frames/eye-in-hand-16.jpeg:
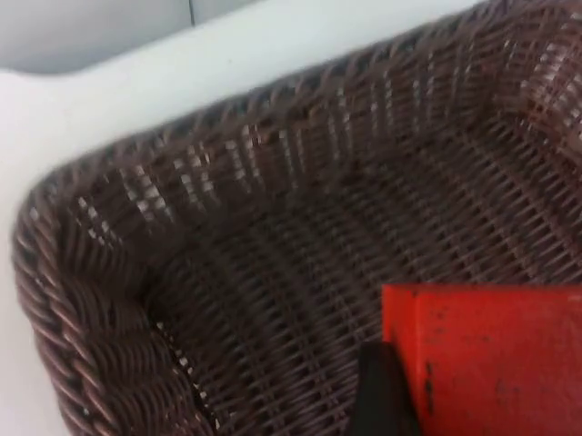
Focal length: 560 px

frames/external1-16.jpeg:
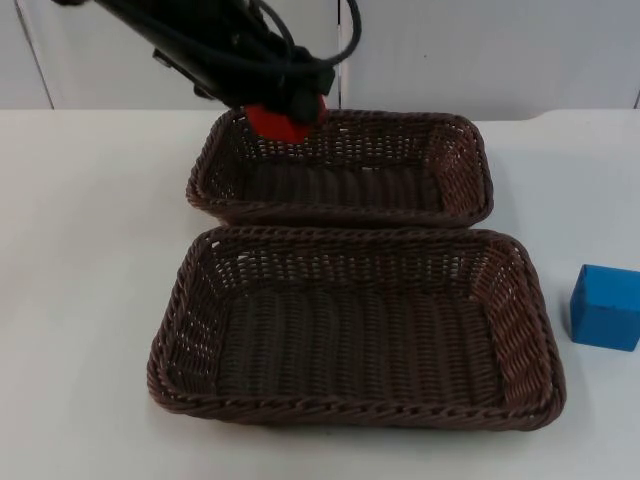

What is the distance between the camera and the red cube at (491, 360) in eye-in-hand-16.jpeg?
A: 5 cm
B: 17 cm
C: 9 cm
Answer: C
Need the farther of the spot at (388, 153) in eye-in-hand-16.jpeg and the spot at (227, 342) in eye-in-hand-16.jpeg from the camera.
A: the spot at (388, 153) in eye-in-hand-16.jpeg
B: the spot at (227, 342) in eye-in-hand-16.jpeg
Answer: A
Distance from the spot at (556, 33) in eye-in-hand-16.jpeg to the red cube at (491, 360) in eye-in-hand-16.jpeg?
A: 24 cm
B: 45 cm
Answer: A
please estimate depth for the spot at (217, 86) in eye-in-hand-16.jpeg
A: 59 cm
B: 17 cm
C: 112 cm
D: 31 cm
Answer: D
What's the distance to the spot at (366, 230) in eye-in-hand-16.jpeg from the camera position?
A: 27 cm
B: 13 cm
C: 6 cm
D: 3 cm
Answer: A
